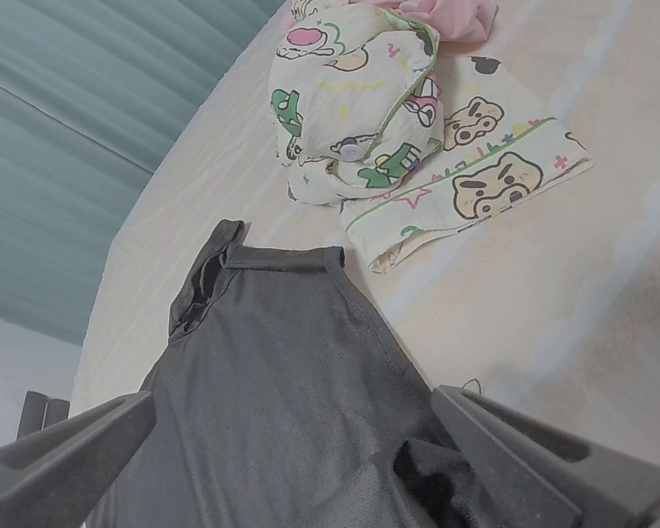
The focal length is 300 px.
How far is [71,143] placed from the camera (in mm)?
1115

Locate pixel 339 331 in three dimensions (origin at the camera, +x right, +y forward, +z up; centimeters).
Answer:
(0.7, 19.3, -4.3)

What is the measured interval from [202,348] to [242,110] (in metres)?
0.486

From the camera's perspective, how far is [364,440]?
0.498ft

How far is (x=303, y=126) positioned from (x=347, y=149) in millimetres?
32

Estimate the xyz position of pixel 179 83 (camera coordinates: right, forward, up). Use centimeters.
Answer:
(-69.3, 118.2, 85.6)

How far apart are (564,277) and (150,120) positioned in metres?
1.630

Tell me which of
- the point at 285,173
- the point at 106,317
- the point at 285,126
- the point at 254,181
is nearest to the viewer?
the point at 285,126

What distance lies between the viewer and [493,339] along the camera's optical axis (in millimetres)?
138

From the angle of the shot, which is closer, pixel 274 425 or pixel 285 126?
pixel 274 425

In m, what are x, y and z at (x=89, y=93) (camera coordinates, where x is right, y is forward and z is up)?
(-1.105, 1.016, 0.792)

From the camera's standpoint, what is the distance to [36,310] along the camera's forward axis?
5.250ft

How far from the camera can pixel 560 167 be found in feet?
0.445

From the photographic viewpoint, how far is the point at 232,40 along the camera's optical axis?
1.156m

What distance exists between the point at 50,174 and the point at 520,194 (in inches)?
74.83

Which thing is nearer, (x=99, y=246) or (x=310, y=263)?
(x=310, y=263)

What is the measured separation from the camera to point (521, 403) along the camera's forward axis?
0.389 feet

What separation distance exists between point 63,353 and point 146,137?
1.907m

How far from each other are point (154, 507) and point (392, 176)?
37.2 centimetres

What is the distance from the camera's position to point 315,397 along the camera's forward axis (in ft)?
0.600

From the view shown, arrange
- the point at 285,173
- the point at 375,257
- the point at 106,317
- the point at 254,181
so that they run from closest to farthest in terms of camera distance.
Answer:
the point at 375,257 < the point at 285,173 < the point at 254,181 < the point at 106,317

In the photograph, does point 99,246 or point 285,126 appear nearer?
point 285,126

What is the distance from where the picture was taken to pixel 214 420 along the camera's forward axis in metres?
0.232
